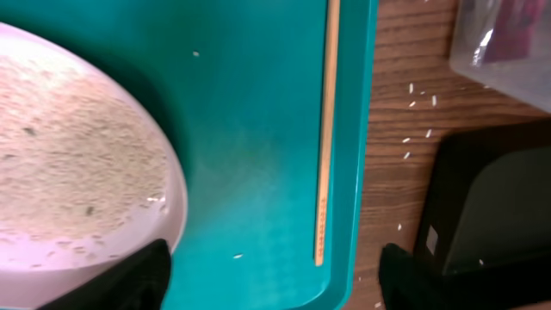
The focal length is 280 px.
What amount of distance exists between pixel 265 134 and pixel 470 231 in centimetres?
22.5

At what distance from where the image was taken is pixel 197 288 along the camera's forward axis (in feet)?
0.788

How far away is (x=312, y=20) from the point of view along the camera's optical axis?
15.4cm

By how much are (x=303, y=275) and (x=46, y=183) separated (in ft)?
0.676

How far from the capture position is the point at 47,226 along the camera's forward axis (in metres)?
0.179

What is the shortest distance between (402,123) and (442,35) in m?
0.060

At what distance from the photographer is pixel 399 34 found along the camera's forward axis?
169mm

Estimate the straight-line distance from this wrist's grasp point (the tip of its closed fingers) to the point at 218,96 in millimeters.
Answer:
104

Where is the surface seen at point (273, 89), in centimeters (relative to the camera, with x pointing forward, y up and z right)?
(16.9, 4.0, -0.2)

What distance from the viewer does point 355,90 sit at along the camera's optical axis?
16.9 cm

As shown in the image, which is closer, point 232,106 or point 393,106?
point 232,106

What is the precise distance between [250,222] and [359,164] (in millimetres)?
92

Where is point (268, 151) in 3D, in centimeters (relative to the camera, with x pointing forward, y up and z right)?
(18.8, 0.3, -0.6)

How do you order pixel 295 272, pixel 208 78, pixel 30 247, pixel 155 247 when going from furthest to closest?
pixel 295 272 > pixel 30 247 > pixel 208 78 > pixel 155 247

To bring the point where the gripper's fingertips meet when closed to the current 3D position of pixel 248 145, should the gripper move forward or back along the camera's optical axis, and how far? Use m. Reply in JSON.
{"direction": "forward", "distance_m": 0.089}

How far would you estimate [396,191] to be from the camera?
22.9 centimetres

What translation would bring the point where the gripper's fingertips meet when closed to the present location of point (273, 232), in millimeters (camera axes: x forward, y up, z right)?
(128, -27, -2)

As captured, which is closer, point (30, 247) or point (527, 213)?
point (30, 247)

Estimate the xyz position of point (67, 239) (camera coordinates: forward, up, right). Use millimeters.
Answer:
(186, -57, -141)

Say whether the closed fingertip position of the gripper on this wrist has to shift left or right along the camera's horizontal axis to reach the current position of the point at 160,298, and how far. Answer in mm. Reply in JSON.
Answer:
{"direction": "left", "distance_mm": 35}

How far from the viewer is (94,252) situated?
196 mm

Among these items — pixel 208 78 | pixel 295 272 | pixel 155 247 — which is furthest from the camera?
pixel 295 272

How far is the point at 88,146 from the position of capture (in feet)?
0.515

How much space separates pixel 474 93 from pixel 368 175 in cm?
9.4

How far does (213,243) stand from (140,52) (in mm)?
144

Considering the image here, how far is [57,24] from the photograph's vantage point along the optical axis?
0.136 m

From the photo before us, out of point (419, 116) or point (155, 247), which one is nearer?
point (155, 247)
